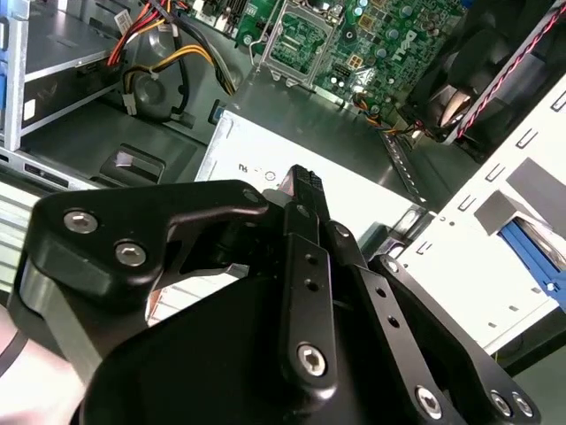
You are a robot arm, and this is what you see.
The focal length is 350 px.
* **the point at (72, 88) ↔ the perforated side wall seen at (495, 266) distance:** 49.6 cm
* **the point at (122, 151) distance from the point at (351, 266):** 17.3 cm
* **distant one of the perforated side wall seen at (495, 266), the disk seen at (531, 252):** the perforated side wall
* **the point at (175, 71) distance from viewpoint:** 33.0 cm
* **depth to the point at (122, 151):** 21.6 cm
